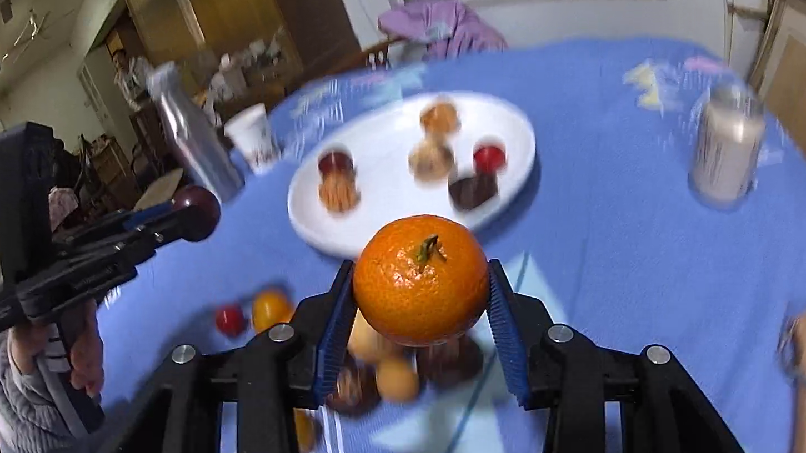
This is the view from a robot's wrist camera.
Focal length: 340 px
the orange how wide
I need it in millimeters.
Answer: 44 millimeters.
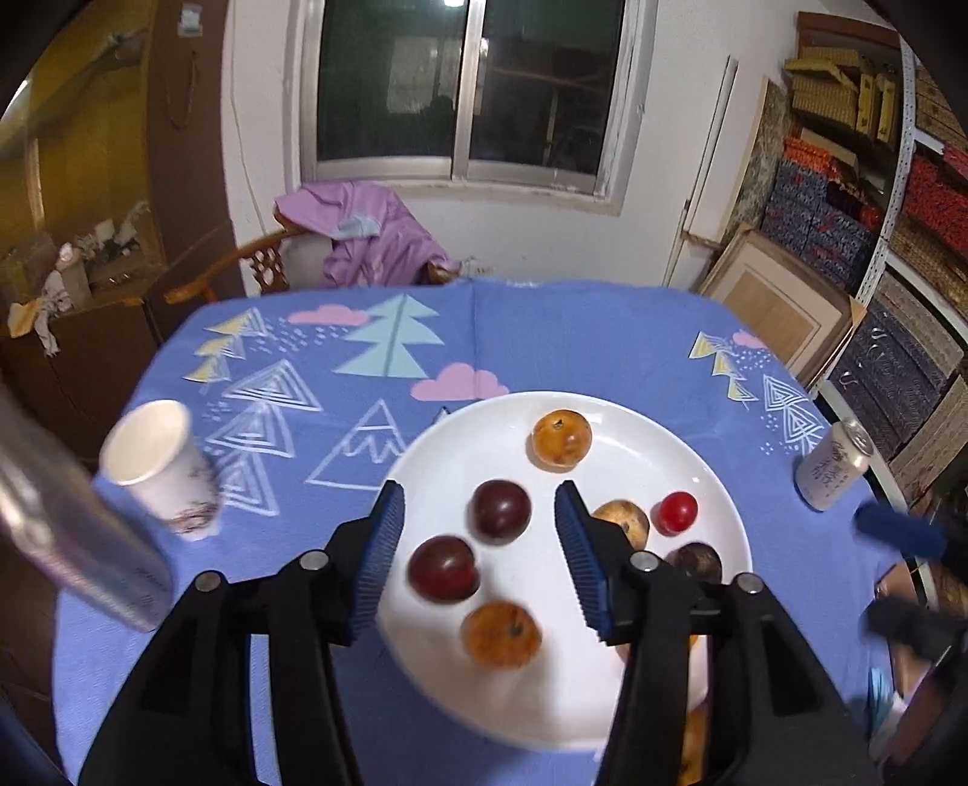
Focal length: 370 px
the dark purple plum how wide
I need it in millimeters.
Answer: 38 millimeters.
